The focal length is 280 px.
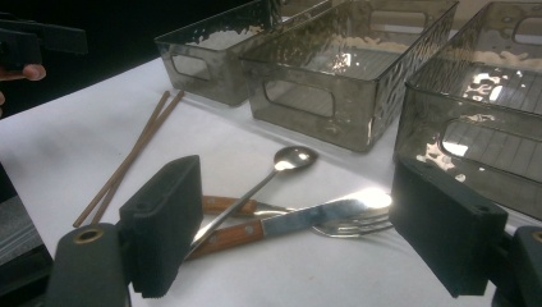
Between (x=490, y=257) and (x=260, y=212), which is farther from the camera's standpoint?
(x=260, y=212)

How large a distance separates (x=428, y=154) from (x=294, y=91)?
133 millimetres

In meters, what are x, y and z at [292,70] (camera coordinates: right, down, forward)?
(0.020, -0.077, 0.259)

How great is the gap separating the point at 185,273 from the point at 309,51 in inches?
13.18

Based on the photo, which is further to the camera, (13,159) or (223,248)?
(13,159)

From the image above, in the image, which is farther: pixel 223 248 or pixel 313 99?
pixel 313 99

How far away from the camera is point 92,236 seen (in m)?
0.065

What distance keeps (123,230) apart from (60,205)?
26.0cm

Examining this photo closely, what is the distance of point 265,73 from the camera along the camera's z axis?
0.284 metres

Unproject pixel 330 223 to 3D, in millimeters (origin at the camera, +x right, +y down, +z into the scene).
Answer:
(45, 52, 208)

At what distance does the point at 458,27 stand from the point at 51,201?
0.528m

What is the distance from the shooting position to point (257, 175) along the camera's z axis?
0.867 feet

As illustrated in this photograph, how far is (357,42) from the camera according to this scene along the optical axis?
18.54 inches

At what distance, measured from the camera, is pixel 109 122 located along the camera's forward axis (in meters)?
0.385

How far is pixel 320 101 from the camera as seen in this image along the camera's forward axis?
0.273 metres

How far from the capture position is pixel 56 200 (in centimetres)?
27.3

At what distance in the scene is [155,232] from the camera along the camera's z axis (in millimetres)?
68

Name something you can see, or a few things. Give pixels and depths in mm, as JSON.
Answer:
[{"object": "spoon", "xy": [290, 156], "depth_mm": 275}]
